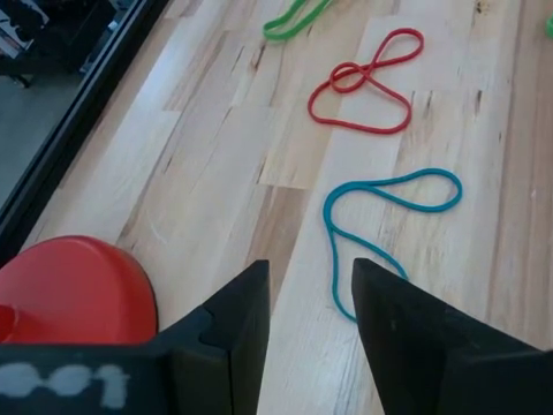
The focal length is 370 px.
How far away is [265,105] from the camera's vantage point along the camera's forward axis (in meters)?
0.272

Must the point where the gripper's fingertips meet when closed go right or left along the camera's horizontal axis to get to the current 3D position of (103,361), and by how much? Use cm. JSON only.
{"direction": "left", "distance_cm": 2.8}

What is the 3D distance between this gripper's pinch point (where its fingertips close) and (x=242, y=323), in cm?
4.5

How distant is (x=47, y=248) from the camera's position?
245 mm

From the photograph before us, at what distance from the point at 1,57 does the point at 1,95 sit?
0.313 m

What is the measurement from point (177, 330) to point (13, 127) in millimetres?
2574

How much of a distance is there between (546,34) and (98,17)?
87.12 inches

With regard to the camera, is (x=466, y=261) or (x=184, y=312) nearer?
(x=466, y=261)

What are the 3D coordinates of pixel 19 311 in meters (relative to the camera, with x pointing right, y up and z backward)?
(-0.156, -0.063, -0.225)

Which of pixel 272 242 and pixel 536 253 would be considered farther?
pixel 272 242

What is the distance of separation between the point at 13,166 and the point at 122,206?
82.19 inches

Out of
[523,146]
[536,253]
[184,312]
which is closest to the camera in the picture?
[536,253]

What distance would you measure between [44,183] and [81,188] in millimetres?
34

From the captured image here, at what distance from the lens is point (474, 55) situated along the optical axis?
228mm

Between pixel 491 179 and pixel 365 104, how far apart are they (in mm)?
90

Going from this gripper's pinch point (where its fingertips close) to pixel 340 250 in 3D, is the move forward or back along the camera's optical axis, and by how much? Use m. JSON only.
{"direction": "forward", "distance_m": 0.092}

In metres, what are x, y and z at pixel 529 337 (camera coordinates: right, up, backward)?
(0.106, -0.054, -0.154)

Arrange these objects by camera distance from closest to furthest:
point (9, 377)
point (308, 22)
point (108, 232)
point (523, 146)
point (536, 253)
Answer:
point (9, 377) → point (536, 253) → point (523, 146) → point (108, 232) → point (308, 22)

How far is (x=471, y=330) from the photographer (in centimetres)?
6.4

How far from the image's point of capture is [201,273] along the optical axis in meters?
0.226

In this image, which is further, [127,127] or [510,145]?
[127,127]

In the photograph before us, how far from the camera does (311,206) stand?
220 mm

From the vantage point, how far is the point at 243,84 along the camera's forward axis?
291 mm

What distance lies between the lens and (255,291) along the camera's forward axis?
0.083m

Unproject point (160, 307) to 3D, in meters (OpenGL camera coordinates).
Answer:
(-0.070, -0.060, -0.225)

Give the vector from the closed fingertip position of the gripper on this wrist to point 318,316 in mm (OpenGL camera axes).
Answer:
(10, -35, -80)

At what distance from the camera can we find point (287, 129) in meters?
0.254
